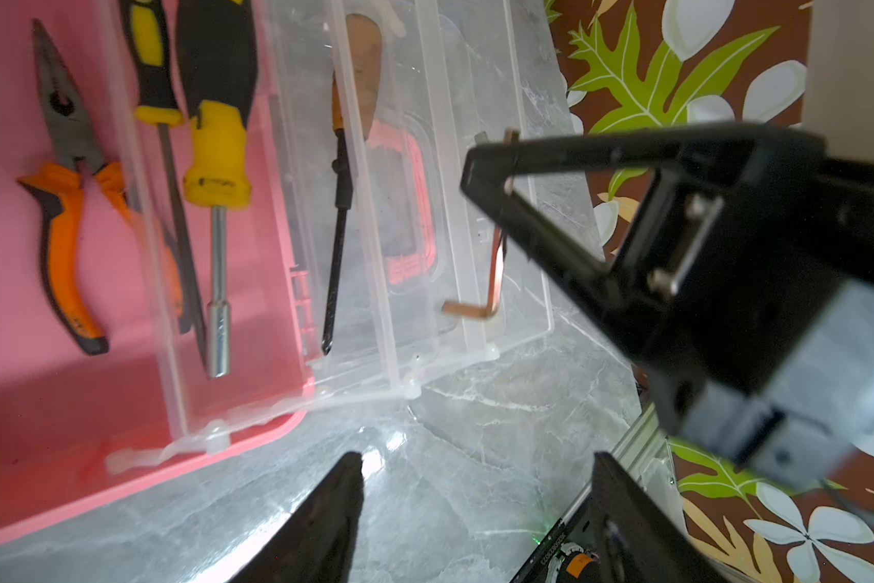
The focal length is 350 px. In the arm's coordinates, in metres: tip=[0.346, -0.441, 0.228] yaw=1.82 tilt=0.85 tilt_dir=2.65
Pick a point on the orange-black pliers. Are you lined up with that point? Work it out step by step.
Orange-black pliers: at (65, 203)
Spot straight below the gripper: (300, 381)
Offset right in the picture ≈ -0.121 m
Offset up in the picture ≈ 0.099 m
Picture right, in the arm's axes = (cos(yaw), sin(yaw)) = (cos(1.82), sin(1.82)) = (-0.247, 0.969)
Picture up, in the arm's axes = (-sin(yaw), cos(yaw)) = (-0.969, -0.247)
Move = offset right × picture right + offset up × picture up = -0.121 × (-0.247, 0.969) + 0.099 × (-0.969, -0.247) = (-0.066, -0.142) m
New position = tip + move = (0.346, -0.441) + (-0.066, -0.142) = (0.280, -0.583) m
Distance to move = √((-0.066)² + (-0.142)²) = 0.157 m
Lined up (within 0.02 m)? 0.157 ≥ 0.02, so no
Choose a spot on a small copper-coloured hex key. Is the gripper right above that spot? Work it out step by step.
Small copper-coloured hex key: at (495, 272)
Spot straight below the gripper: (300, 381)
Offset right in the picture ≈ 0.050 m
Offset up in the picture ≈ 0.063 m
Picture right, in the arm's axes = (cos(yaw), sin(yaw)) = (cos(1.82), sin(1.82)) = (-0.247, 0.969)
Picture up, in the arm's axes = (-sin(yaw), cos(yaw)) = (-0.969, -0.247)
Move = offset right × picture right + offset up × picture up = 0.050 × (-0.247, 0.969) + 0.063 × (-0.969, -0.247) = (-0.073, 0.033) m
New position = tip + move = (0.346, -0.441) + (-0.073, 0.033) = (0.273, -0.408) m
Distance to move = √((-0.073)² + 0.033²) = 0.080 m
Lined up (within 0.02 m)? 0.080 ≥ 0.02, so no
